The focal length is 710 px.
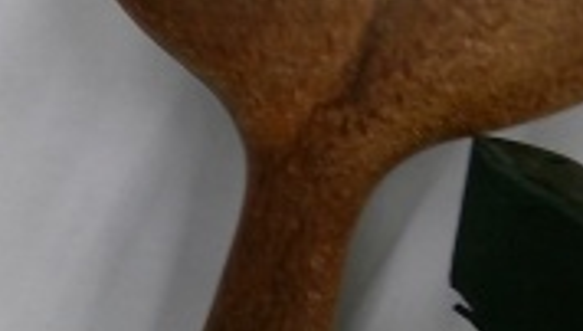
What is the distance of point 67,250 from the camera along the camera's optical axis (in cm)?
13.4

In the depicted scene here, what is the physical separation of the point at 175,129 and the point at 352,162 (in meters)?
0.044

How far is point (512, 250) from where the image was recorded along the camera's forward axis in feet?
0.318

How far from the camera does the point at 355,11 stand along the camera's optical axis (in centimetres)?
9.3

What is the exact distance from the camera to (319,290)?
0.107 m

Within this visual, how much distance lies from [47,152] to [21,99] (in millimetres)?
11

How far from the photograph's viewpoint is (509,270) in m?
0.097

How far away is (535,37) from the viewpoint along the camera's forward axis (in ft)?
0.314

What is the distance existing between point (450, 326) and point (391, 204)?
0.083 feet

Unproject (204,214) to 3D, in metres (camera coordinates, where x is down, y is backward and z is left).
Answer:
(0.009, -0.134, 0.017)

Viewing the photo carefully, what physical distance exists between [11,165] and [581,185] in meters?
0.097

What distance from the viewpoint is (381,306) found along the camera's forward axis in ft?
0.453

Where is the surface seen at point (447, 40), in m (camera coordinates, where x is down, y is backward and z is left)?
(-0.016, -0.094, -0.019)

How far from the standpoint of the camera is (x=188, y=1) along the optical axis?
0.096m

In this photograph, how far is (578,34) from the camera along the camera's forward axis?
0.097m

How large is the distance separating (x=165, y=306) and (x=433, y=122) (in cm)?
6.6

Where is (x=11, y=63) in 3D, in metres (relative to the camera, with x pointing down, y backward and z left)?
(-0.020, -0.130, 0.054)
